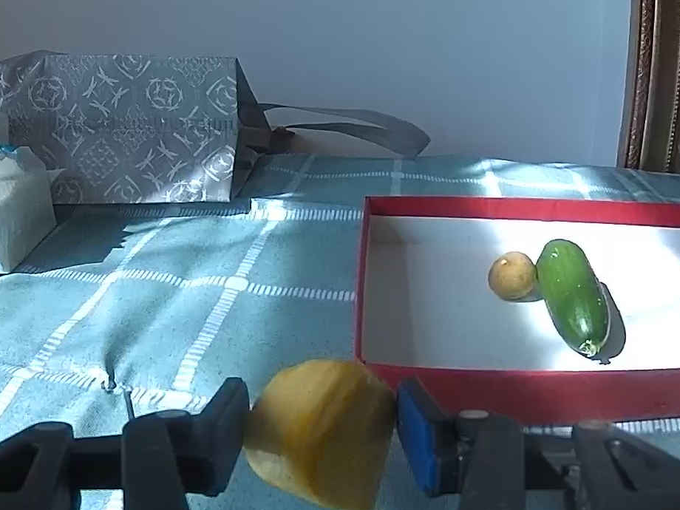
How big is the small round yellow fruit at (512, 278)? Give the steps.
Physical size ≈ 2.9 cm
Endpoints: (510, 251), (514, 301)
Size in pixels = sqrt((514 - 510)^2 + (301 - 251)^2) = 50 px
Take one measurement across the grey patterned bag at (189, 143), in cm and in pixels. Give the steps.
Physical size ≈ 11.4 cm
Endpoints: (187, 202), (192, 58)
Size in pixels = sqrt((192 - 187)^2 + (202 - 58)^2) = 144 px
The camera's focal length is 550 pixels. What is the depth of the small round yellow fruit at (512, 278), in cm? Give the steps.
Distance = focal length * physical size / size in pixels = 550 * 2.9 / 50 = 31.9 cm
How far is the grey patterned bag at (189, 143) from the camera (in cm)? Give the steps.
Distance = focal length * physical size / size in pixels = 550 * 11.4 / 144 = 43.5 cm
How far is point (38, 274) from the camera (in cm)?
35.0
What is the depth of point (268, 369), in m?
0.26
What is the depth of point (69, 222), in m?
0.43
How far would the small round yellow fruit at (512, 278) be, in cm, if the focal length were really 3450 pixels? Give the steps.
Distance = focal length * physical size / size in pixels = 3450 * 2.9 / 50 = 200.1 cm
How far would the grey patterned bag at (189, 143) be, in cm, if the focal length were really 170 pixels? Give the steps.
Distance = focal length * physical size / size in pixels = 170 * 11.4 / 144 = 13.5 cm
